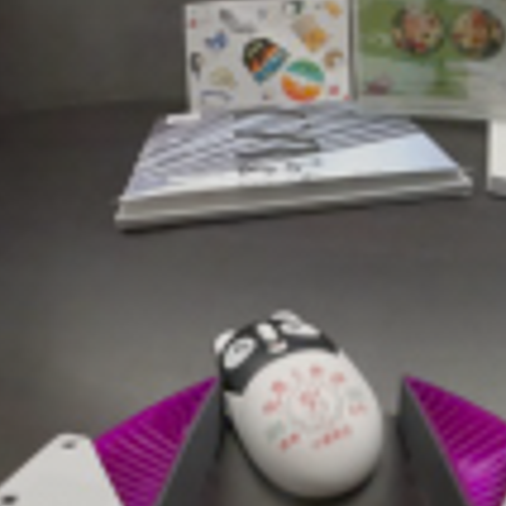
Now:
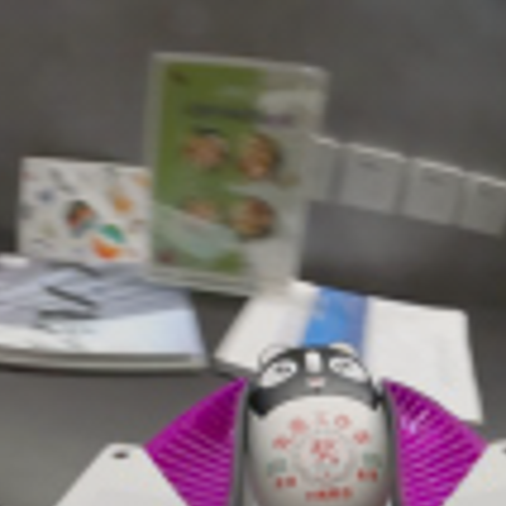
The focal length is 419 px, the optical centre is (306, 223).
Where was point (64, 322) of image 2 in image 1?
[278, 159]
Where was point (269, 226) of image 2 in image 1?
[498, 40]
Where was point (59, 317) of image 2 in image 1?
[269, 156]
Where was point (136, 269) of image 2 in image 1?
[342, 105]
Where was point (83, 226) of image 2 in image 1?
[268, 68]
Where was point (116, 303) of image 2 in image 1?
[335, 135]
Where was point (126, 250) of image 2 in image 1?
[324, 88]
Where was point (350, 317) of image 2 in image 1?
out of view
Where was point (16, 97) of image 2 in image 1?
out of view
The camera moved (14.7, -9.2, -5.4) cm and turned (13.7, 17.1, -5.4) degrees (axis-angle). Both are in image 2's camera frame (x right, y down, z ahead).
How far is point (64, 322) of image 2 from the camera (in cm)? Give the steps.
Same point in image 1: (278, 159)
Lens distortion: too large to triangulate
Depth ≈ 42.4 cm
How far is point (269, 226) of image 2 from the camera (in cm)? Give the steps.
Same point in image 1: (498, 40)
Lens distortion: too large to triangulate
Depth ≈ 56.1 cm
